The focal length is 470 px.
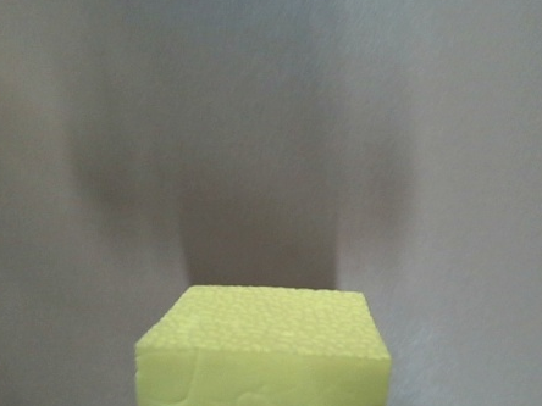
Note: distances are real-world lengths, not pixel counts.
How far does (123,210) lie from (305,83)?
9.7cm

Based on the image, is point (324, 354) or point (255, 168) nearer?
point (324, 354)

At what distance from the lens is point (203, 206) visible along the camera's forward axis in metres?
0.211

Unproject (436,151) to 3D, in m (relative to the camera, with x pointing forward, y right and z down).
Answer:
(0.197, 0.070, -0.022)

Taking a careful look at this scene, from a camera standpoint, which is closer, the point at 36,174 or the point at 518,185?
the point at 518,185

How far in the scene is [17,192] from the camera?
0.220 meters

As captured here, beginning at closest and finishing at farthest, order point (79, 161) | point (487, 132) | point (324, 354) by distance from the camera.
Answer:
point (324, 354) < point (487, 132) < point (79, 161)

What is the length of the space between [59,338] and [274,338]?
0.497ft

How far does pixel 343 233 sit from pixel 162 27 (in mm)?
116

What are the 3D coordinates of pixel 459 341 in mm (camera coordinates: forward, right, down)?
(204, 85, 62)

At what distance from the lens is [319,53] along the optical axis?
0.652ft

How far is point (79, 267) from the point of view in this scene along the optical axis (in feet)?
0.724

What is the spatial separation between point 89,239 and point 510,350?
0.645 feet

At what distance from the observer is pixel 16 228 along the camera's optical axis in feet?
0.728

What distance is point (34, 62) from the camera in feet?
0.698

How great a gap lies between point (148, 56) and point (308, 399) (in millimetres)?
158

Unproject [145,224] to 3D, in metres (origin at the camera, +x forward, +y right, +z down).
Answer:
(0.215, -0.056, 0.010)

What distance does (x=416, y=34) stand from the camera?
0.193 metres

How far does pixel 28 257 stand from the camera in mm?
223

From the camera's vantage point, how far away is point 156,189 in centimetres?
21.3

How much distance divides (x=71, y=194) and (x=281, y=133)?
0.322 feet

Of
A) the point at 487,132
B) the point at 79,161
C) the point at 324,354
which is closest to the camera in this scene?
the point at 324,354

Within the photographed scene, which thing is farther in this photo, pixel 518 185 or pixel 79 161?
pixel 79 161
